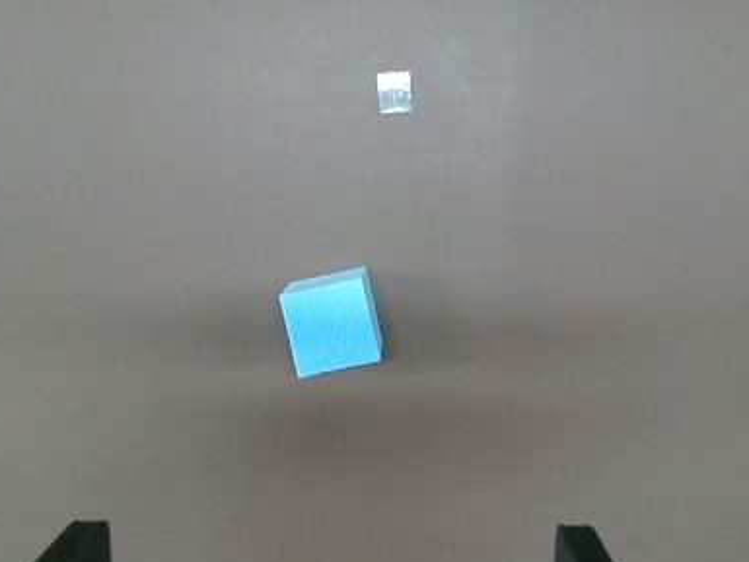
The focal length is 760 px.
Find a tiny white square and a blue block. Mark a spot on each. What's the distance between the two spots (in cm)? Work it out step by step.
Tiny white square: at (392, 82), depth ≈ 55.6 cm
Blue block: at (327, 310), depth ≈ 52.4 cm
Gap across the image ≈ 17.1 cm
Depth gap = 55.6 - 52.4 = 3.2 cm
Total distance = √(gap across the image² + depth gap²) = √(17.1² + 3.2²) = 17.4 cm
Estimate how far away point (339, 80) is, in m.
0.555
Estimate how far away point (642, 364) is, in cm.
58.6
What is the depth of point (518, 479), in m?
0.600
